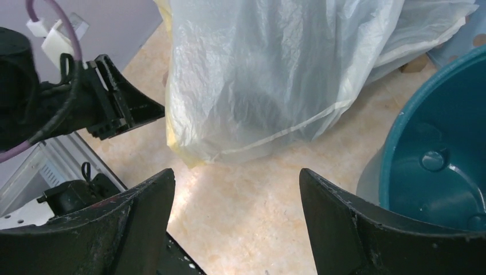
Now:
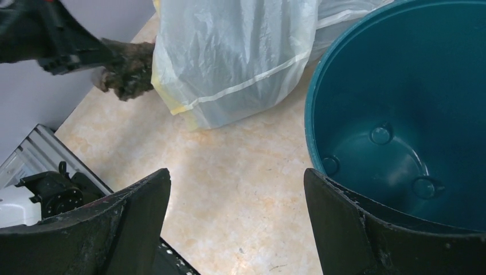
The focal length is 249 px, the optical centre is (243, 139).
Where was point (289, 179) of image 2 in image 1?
hidden
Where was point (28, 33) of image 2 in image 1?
moved
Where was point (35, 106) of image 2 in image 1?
hidden
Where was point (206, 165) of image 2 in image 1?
[232, 177]
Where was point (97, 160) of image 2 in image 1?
[118, 161]
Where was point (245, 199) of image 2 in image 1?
[273, 218]
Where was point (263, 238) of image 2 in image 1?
[291, 262]
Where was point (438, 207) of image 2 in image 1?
out of view
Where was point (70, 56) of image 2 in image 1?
moved
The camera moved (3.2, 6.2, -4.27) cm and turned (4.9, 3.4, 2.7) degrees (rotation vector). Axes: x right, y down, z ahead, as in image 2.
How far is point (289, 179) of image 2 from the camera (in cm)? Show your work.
Match in image 1: hidden, so can't triangulate
Estimated depth ≈ 46.9 cm
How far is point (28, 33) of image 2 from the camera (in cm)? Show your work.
Match in image 1: it moved, so can't triangulate
Estimated depth ≈ 29.1 cm
